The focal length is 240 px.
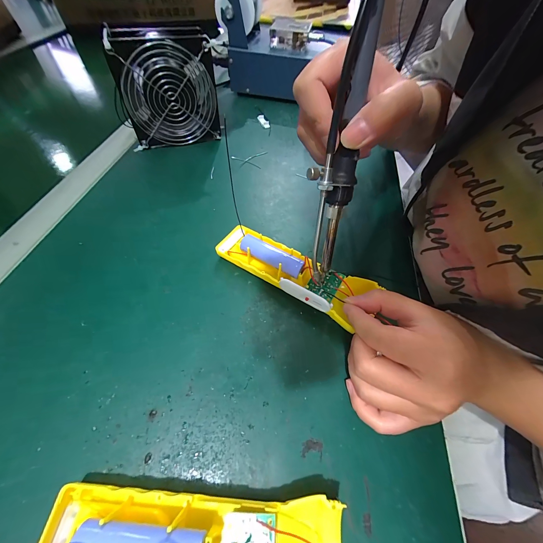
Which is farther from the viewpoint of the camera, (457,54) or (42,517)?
(457,54)

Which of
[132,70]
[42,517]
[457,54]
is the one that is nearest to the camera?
[42,517]

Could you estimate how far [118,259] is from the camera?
24.8 cm

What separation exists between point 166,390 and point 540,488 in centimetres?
37.0

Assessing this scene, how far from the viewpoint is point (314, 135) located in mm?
160

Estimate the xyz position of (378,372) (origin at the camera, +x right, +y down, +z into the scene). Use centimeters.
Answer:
(6.9, 6.5, 15.6)

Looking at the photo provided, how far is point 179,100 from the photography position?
1.044 ft

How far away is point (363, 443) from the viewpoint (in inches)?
6.87

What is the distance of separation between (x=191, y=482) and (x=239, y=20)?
1.929ft

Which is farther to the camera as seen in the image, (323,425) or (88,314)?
(88,314)

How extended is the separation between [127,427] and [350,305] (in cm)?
18.7

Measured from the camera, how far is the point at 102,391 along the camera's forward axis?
18.3 centimetres

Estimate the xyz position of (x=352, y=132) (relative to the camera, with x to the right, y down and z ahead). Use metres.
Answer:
(0.049, -0.085, 0.148)

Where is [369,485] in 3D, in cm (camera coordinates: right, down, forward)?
(6.6, 14.4, 16.3)

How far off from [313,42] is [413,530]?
0.616m

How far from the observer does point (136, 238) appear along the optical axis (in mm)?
266

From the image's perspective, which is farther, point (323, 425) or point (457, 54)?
point (457, 54)

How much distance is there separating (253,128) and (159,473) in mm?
455

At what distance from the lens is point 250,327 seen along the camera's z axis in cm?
21.9

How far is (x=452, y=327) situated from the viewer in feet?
0.545

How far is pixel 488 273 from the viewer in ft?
0.628

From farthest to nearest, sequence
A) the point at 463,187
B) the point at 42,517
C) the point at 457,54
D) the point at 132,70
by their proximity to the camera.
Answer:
the point at 132,70 → the point at 457,54 → the point at 463,187 → the point at 42,517

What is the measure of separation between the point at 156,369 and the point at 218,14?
1.710 ft
